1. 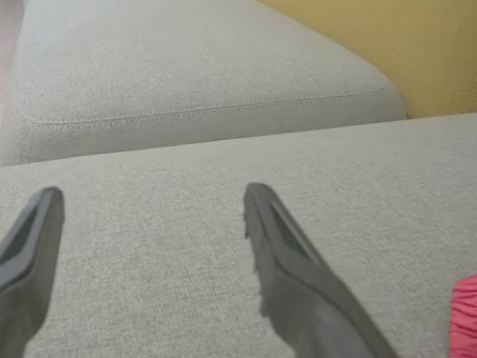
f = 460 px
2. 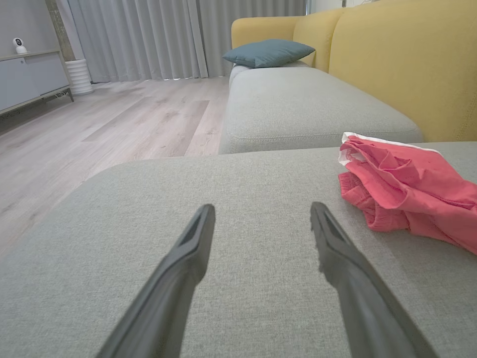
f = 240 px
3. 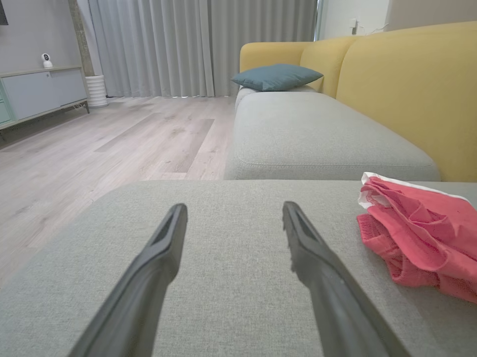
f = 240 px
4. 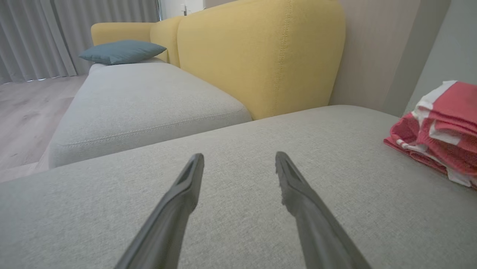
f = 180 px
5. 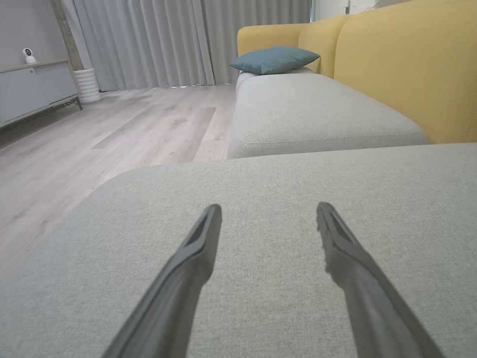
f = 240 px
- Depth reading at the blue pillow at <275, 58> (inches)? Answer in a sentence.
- That's 63.3 inches.
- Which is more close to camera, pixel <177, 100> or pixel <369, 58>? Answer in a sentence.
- Pixel <369, 58> sits closer.
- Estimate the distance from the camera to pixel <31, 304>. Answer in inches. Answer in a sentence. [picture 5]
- It's about 9.7 inches away.
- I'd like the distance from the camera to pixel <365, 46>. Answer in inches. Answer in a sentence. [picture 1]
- It's about 31.7 inches away.
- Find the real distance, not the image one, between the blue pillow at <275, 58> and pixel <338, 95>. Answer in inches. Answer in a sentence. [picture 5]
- My estimate is 34.5 inches.
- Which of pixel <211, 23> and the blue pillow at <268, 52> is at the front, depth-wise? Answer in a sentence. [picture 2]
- That would be the blue pillow at <268, 52>.
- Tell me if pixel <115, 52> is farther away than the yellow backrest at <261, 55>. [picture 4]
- yes
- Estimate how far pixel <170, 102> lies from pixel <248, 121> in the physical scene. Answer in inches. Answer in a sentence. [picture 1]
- My estimate is 4.1 inches.
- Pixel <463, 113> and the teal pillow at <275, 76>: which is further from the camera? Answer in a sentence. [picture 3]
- The teal pillow at <275, 76> lies farther out.
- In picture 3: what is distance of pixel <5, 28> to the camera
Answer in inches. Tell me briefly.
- Depth: 79.5 inches.
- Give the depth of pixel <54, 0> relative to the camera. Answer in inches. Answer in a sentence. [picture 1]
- The depth is 39.4 inches.
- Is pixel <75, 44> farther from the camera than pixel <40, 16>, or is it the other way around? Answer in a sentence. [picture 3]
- The farther one is pixel <75, 44>.
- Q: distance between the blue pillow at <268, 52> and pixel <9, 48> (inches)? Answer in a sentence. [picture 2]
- The distance is about 96.7 inches.
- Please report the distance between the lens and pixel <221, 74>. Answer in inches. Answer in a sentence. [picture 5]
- It's roughly 143.0 inches from the lens.
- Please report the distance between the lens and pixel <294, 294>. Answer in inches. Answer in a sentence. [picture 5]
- The camera is 8.1 inches from pixel <294, 294>.
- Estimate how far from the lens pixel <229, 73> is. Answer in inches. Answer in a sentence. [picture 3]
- That's 140.7 inches.
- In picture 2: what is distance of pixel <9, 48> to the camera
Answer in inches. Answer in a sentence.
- It's 92.1 inches away.
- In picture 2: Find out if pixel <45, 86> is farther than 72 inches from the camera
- yes
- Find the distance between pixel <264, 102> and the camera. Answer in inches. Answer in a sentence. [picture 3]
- The camera is 47.6 inches from pixel <264, 102>.
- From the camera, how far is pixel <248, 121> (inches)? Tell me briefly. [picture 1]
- Estimated at 23.4 inches.
